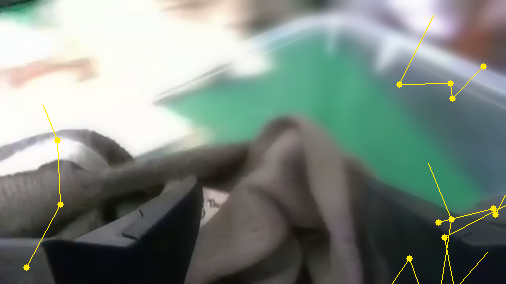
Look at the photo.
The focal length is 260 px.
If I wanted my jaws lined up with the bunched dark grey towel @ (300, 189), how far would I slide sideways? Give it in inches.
right by 0.4 inches
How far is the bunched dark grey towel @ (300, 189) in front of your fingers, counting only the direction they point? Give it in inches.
0.2 inches
